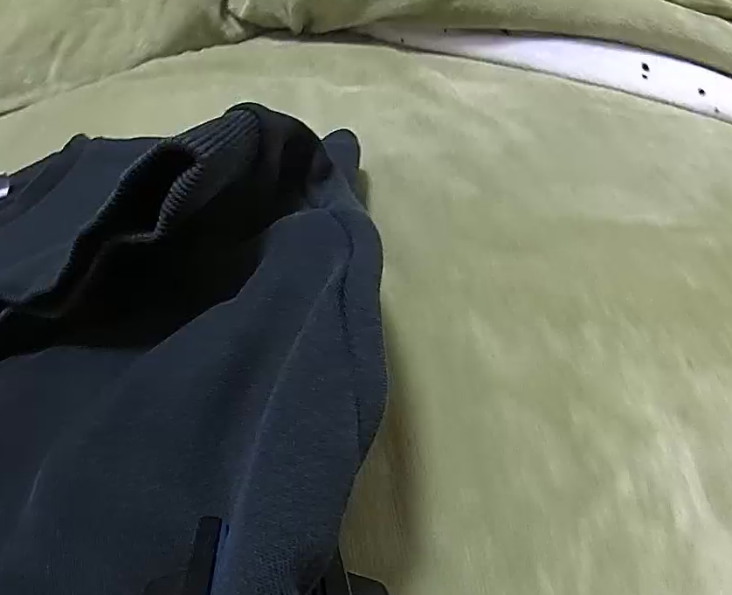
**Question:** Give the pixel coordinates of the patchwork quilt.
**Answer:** Not in frame.

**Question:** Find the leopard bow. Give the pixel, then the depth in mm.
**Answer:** No leopard bow in view.

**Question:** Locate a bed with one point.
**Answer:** x=650, y=372

